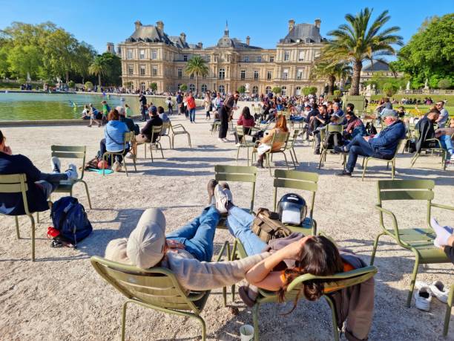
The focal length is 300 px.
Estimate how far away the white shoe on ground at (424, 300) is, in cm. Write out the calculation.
Opposite edges: (423, 286), (423, 311)
True size ≈ 21.1 cm
Apparent size = 311 - 286 = 25 px
Distance from the camera = focal length · true size / apparent size = 300 · 21.1 / 25 = 253.2 cm
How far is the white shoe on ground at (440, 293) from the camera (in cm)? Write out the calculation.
Opposite edges: (431, 283), (447, 302)
True size ≈ 21.7 cm
Apparent size = √((447 - 431)² + (302 - 283)²) = 25 px
Distance from the camera = focal length · true size / apparent size = 300 · 21.7 / 25 = 260.4 cm
